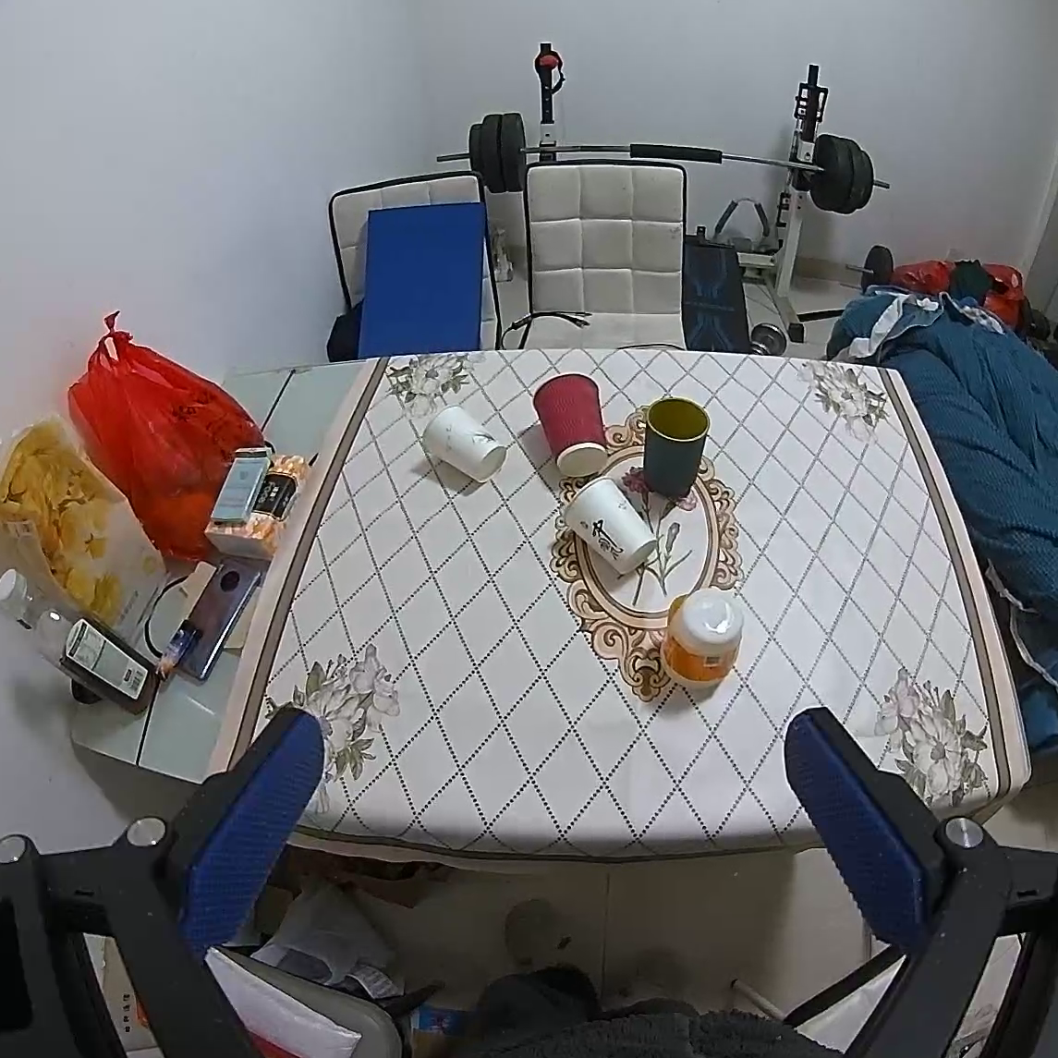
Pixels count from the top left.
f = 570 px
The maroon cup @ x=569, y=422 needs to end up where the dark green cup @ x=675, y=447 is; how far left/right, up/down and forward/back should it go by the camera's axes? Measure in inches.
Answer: 4.5 inches right, 1.6 inches down, 2.7 inches back
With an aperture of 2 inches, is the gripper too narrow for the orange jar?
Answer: yes
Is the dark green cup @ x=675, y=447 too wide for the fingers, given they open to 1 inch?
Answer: yes
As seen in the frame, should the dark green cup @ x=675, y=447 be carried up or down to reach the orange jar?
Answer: down
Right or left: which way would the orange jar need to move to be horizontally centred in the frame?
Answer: left
